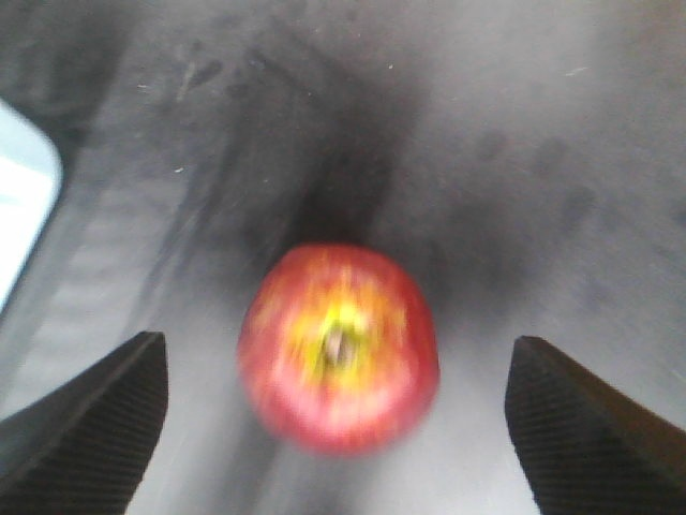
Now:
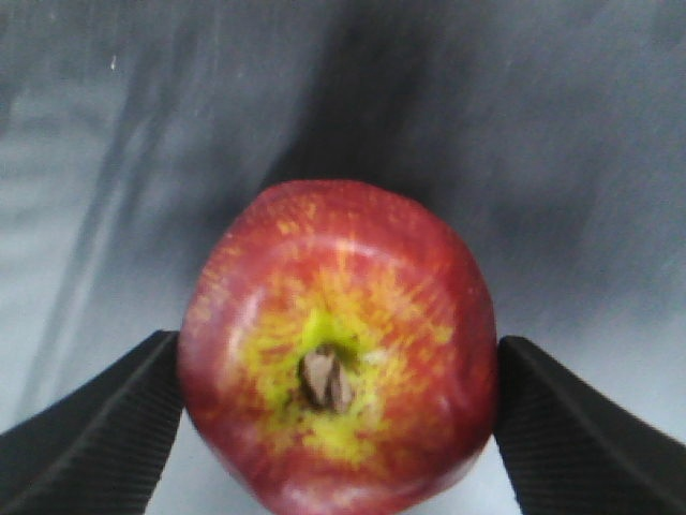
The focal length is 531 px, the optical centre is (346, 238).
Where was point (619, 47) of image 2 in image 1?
[512, 175]
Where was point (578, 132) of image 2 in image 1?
[488, 227]
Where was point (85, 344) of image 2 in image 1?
hidden
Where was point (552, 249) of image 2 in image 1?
[473, 303]
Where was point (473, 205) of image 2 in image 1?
[421, 272]
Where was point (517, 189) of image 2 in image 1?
[449, 263]
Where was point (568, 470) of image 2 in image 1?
on the gripper
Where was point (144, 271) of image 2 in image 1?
[190, 314]
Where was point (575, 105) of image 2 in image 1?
[485, 210]
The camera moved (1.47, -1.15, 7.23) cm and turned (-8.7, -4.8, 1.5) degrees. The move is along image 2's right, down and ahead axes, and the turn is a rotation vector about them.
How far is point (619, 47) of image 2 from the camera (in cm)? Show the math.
Same point in image 1: (512, 175)
Lens distortion: small
Corrected for the turn = (512, 175) rotated by (8.7, 4.8, -1.5) degrees = (566, 82)
Disparity in x = 566 - 619 = -53 px
Pixels from centre = 566 - 346 = 220 px
Depth = (focal length * move right - pixels from centre * move ahead) / disparity = (531 * 1.47 - 220 * 7.23) / (-53) = (780.57 - 1590.6) / (-53) = -810.03 / (-53) = 15.3 cm
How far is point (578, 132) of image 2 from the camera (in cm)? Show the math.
Same point in image 1: (488, 227)
Lens distortion: small
Corrected for the turn = (488, 227) rotated by (8.7, 4.8, -1.5) degrees = (538, 140)
Disparity in x = 538 - 578 = -40 px
Pixels from centre = 538 - 346 = 192 px
Depth = (focal length * move right - pixels from centre * move ahead) / disparity = (531 * 1.47 - 192 * 7.23) / (-40) = (780.57 - 1388.16) / (-40) = -607.59 / (-40) = 15.2 cm
